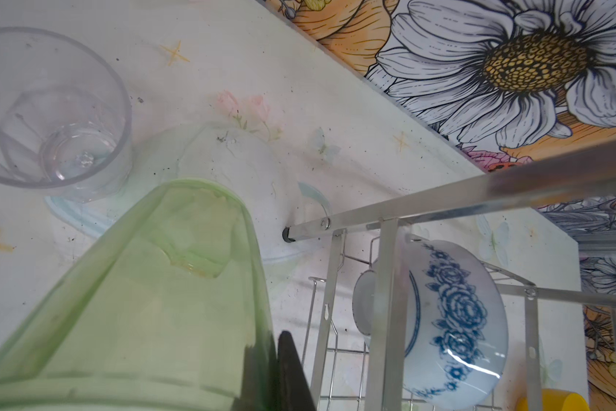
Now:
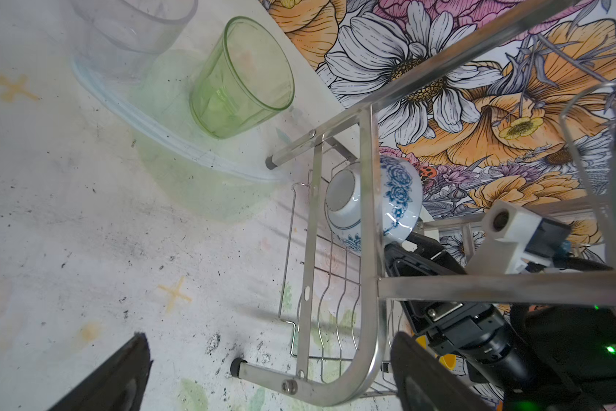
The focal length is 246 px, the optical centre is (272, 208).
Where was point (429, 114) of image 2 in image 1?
[560, 106]
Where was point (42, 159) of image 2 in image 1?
[17, 314]
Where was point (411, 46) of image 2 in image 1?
[519, 18]
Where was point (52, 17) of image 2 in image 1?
[24, 150]
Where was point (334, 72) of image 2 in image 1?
[392, 73]
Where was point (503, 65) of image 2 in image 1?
out of view
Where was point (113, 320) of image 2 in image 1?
out of view
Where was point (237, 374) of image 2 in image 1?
out of view
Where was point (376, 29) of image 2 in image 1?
[452, 7]
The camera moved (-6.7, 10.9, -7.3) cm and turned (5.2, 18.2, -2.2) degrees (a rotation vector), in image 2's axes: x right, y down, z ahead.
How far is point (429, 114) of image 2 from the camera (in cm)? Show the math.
Same point in image 1: (560, 106)
Lens distortion: small, but non-square pixels can throw off triangulation
Depth by eye ≈ 53.3 cm
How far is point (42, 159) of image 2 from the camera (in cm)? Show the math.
Same point in image 1: (17, 314)
Lens distortion: small, but non-square pixels can throw off triangulation
Depth by eye ≈ 17.7 cm
